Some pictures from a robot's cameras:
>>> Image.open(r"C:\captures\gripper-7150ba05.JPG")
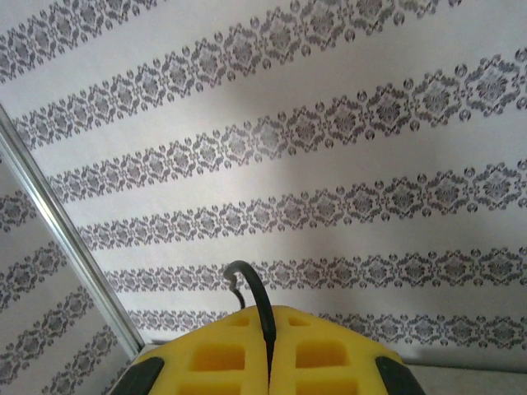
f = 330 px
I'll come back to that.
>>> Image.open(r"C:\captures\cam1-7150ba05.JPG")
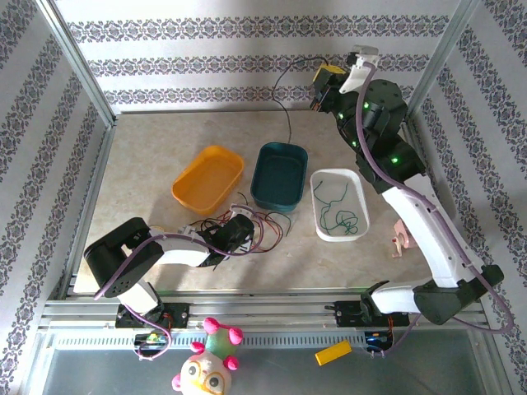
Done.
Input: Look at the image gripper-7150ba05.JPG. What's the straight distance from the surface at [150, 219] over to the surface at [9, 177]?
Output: The Euclidean distance from the surface at [150, 219] to the surface at [9, 177] measures 32.5 cm.
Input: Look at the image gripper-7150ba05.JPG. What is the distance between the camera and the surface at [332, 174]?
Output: The estimated depth of the surface at [332, 174] from the camera is 50.8 cm.
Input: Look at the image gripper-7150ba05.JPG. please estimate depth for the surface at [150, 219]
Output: Relative to the camera, the surface at [150, 219] sits at a depth of 68.7 cm.
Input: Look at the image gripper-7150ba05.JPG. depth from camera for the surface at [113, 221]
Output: By my estimate, the surface at [113, 221] is 72.9 cm from the camera.
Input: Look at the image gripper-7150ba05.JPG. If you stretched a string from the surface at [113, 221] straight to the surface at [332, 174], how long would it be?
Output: From the surface at [113, 221] to the surface at [332, 174] it is 50.6 cm.
